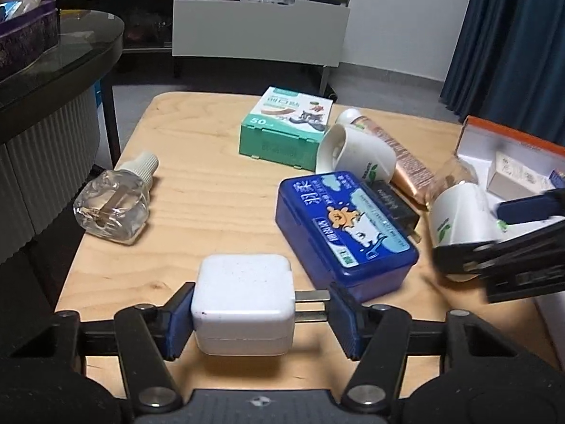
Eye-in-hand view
Smaller in real life: the blue tin seen at (344,229) or the white plug adapter? -> The white plug adapter.
Is the blue tin seen at (344,229) on the right-hand or left-hand side of the white plug adapter in this picture? -> Right.
Considering only the image's vertical axis, to reach the white plug adapter, which way does the blue tin seen at (344,229) need to move? -> Down.
To reach where the blue tin seen at (344,229) sits, must the white plug adapter move closer to the camera or farther from the camera? -> Farther.
